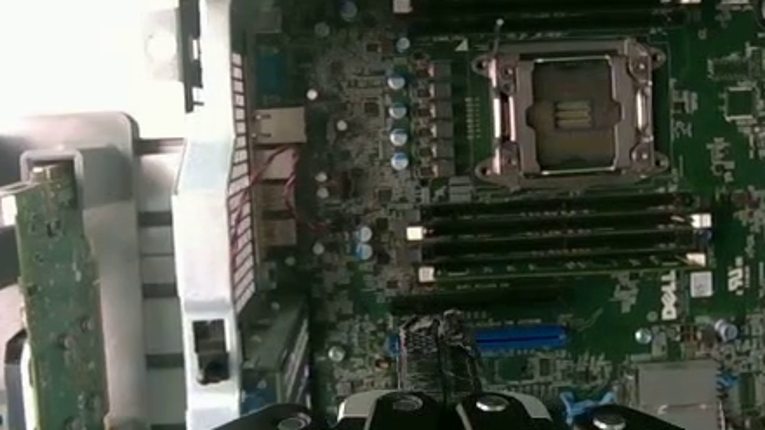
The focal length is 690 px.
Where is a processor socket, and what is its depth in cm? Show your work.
Pixel: (571, 101)
Endpoints: (492, 116), (650, 111)
Size in pixels = sqrt((650 - 492)^2 + (116 - 111)^2) = 158 px
Physical size: about 8.3 cm
Distance = focal length * physical size / size in pixels = 690 * 8.3 / 158 = 36.2 cm
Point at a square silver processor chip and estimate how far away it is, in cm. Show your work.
Pixel: (675, 390)
Endpoints: (637, 398), (717, 398)
Size in pixels = 717 - 637 = 80 px
Physical size: about 4.3 cm
Distance = focal length * physical size / size in pixels = 690 * 4.3 / 80 = 37.1 cm
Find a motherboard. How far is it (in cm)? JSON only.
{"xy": [555, 145], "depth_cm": 35.9}
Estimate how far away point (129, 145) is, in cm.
37.0
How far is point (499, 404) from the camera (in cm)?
11.0
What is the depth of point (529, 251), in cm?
36.0
